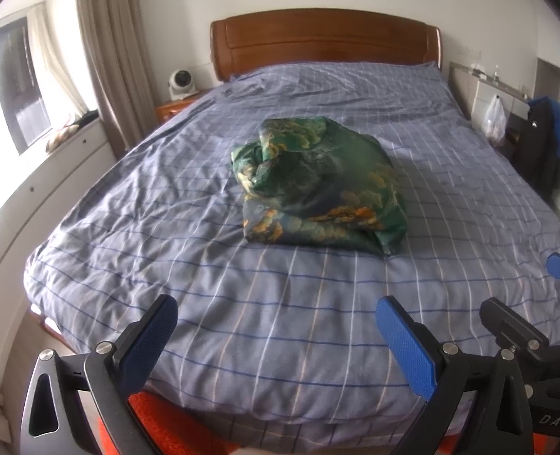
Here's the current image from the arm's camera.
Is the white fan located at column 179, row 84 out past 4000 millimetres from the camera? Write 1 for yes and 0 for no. 0
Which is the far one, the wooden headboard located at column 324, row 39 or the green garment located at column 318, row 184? The wooden headboard
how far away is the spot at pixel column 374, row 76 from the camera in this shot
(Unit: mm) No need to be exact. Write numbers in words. One thousand two hundred fifty-six millimetres
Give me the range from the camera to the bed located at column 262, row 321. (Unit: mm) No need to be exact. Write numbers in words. Two hundred ninety-four millimetres
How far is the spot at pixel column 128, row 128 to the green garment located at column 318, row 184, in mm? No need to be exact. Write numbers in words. Two thousand one hundred thirty-six millimetres
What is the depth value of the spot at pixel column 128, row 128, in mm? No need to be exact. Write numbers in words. One thousand six hundred eighty-six millimetres
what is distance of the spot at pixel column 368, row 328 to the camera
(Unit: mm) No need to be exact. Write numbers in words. Two hundred sixty-nine millimetres
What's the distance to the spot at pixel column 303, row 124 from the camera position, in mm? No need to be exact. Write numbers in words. Four hundred twenty-three millimetres
